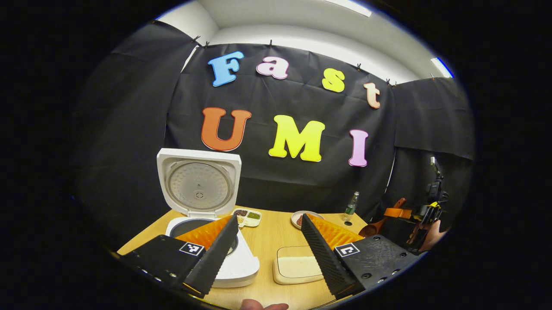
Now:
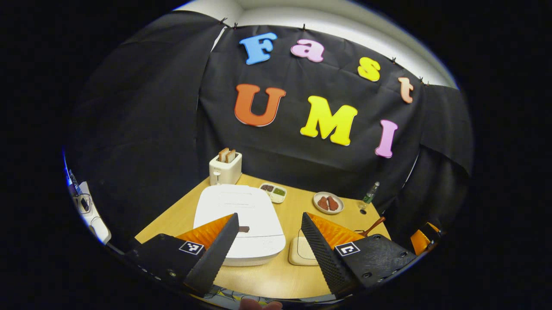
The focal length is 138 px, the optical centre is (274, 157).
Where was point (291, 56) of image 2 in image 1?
[257, 75]
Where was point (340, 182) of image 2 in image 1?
[316, 199]
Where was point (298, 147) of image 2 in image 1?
[268, 169]
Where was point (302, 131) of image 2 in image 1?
[270, 153]
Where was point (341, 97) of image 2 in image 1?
[307, 113]
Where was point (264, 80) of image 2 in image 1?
[230, 102]
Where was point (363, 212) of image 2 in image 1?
[348, 223]
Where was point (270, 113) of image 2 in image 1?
[236, 137]
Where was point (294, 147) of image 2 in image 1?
[264, 170]
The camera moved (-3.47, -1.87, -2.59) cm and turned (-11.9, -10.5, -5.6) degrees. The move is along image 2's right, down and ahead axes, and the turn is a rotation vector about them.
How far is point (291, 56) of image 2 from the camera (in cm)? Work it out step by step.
Same point in image 1: (257, 75)
Lens distortion: too large to triangulate
Depth ≈ 64.1 cm
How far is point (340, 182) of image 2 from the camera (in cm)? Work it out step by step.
Same point in image 1: (316, 199)
Lens distortion: too large to triangulate
Depth ≈ 84.4 cm
